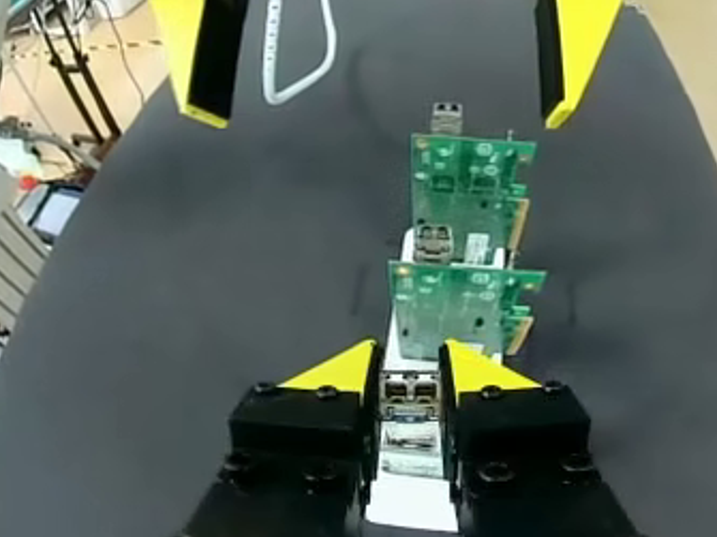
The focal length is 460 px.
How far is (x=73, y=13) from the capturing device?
85.80 inches

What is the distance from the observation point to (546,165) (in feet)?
1.268

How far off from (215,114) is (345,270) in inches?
9.84

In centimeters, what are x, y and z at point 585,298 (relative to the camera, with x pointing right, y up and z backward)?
(17.0, -2.8, -31.5)

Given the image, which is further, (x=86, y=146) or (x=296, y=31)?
(x=86, y=146)

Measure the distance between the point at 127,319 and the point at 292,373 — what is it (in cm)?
15.7

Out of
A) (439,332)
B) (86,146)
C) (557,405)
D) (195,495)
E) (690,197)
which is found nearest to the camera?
(557,405)

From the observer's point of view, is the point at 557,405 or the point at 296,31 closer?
the point at 557,405

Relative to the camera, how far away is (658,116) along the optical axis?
0.398m

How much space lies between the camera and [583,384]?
11.18 inches

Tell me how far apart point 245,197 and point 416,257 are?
26.1 cm

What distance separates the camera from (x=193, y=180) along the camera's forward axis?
1.407 ft

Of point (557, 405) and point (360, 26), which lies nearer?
point (557, 405)

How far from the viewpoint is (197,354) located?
0.334 metres

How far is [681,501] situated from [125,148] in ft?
2.047

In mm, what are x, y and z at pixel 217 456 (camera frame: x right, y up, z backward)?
(-102, -136, -292)

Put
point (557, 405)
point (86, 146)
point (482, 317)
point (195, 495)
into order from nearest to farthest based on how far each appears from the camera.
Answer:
point (557, 405) < point (482, 317) < point (195, 495) < point (86, 146)

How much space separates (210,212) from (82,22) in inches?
121.02

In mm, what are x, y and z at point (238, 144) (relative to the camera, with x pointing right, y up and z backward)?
(-127, 124, -448)

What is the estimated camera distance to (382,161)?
1.354 feet

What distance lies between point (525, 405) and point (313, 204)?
1.060 feet

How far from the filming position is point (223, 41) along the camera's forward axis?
4.31 inches

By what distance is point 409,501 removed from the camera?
0.855ft
